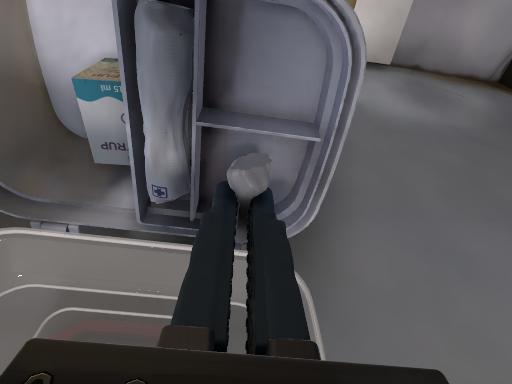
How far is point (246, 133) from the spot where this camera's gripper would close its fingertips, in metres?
0.04

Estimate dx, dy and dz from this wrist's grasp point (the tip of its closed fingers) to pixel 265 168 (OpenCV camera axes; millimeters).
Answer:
(12, -14, -21)

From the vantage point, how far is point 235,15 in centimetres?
14.7

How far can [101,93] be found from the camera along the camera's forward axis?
0.595ft

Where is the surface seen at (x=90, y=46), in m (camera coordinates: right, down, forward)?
(-0.114, -0.100, 0.212)

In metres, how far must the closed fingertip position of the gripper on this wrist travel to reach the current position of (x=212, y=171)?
0.04

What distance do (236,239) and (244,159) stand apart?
0.136 feet

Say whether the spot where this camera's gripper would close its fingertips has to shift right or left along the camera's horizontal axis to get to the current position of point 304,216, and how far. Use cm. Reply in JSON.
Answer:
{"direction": "right", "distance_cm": 3.8}

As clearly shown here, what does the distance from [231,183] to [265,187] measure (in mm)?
17

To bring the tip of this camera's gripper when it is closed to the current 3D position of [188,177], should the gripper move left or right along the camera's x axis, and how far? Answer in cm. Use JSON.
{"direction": "left", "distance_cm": 3.3}

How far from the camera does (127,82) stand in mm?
146

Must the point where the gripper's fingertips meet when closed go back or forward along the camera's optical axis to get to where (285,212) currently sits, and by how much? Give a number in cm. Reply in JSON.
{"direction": "forward", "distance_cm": 3.5}

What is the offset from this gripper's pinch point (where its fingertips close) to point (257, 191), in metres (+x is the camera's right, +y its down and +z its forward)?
(0.008, -0.003, -0.028)

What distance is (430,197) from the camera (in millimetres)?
369

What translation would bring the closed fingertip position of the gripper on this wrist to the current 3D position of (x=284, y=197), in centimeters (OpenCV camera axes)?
(2.6, 0.1, 4.1)

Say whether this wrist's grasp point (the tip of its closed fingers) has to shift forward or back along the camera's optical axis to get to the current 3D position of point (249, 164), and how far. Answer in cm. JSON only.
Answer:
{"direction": "back", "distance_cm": 2.7}

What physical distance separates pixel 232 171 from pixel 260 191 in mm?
16

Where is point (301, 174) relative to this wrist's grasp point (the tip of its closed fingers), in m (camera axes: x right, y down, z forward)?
(0.035, -0.014, 0.024)

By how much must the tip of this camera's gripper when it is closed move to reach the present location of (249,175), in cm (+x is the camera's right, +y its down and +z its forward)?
(0.4, -1.0, -2.9)

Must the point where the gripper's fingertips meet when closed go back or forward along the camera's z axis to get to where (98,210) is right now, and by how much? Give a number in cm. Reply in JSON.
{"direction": "forward", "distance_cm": 3.5}
